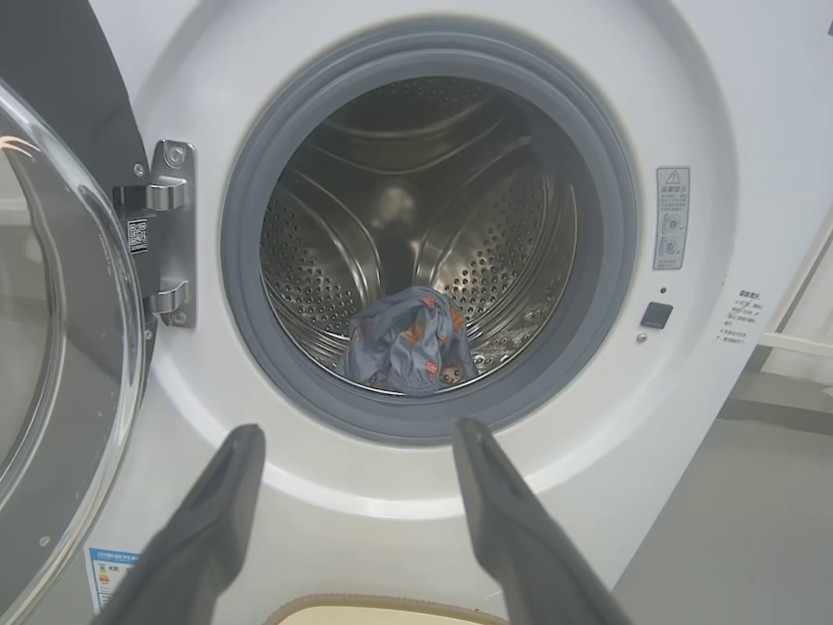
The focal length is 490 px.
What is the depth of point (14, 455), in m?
0.245
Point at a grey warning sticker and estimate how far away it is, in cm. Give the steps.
Pixel: (671, 175)
Opposite edges: (670, 268), (673, 167)
Apparent size = √((673 − 670)² + (268 − 167)²) = 101 px
Actual size ≈ 7.7 cm
Depth = focal length × actual size ÷ apparent size = 490 × 7.7 ÷ 101 = 37.4 cm
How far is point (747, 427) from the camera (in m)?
1.195
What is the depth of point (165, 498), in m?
0.440
